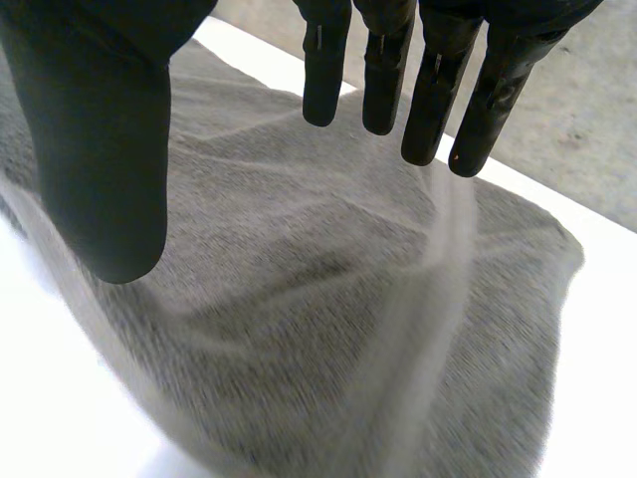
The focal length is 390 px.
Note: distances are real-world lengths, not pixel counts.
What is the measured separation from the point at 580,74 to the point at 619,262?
0.832 feet

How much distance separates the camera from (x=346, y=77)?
0.72 m

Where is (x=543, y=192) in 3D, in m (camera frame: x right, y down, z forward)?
(0.329, -0.062, 0.560)

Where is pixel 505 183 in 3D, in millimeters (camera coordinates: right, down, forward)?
(270, -74, 553)

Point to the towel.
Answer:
[328,300]

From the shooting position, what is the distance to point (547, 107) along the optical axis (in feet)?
1.80

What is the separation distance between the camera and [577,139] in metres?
0.54

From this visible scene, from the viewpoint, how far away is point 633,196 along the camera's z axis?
519 mm

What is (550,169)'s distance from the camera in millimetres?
568

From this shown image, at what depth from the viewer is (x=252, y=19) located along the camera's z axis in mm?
814

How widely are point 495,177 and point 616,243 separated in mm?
169

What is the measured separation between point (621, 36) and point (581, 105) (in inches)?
3.33

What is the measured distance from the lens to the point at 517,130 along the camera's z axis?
58.0cm

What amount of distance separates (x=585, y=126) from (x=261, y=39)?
2.017 feet

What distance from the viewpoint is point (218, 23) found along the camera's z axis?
2.726 feet
